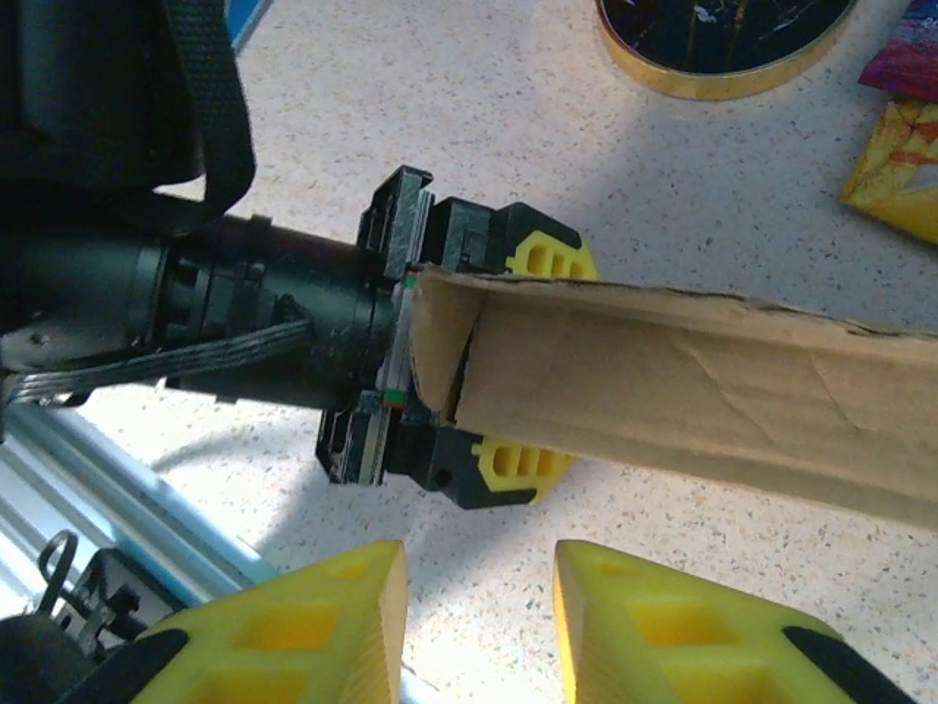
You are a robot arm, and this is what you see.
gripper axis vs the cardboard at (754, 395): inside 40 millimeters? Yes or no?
no
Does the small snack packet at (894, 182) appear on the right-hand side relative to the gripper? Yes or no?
yes
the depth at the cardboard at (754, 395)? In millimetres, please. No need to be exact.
approx. 150 millimeters
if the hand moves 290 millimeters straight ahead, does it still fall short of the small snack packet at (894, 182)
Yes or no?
no
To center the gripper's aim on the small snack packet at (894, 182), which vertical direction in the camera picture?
up
